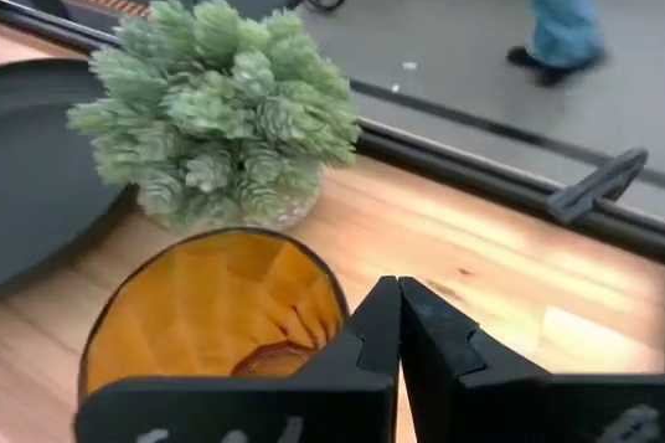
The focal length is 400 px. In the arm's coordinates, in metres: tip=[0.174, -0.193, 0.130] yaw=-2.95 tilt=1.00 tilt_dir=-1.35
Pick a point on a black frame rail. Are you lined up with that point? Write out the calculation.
Black frame rail: at (514, 183)
Spot straight below the gripper: (395, 409)
Error right in the picture ≈ 0.095 m
Error up in the picture ≈ 0.151 m
Picture right, in the arm's axes = (cos(yaw), sin(yaw)) = (cos(-2.95), sin(-2.95)) = (-0.982, -0.190)
Picture up, in the arm's axes = (-sin(yaw), cos(yaw)) = (0.190, -0.982)
Move = error right × picture right + error up × picture up = 0.095 × (-0.982, -0.190) + 0.151 × (0.190, -0.982) = (-0.065, -0.166) m
Target = tip + move = (0.174, -0.193) + (-0.065, -0.166) = (0.109, -0.359) m
Distance to move = √((-0.065)² + (-0.166)²) = 0.178 m
Lined up (within 0.02 m)? 0.178 ≥ 0.02, so no
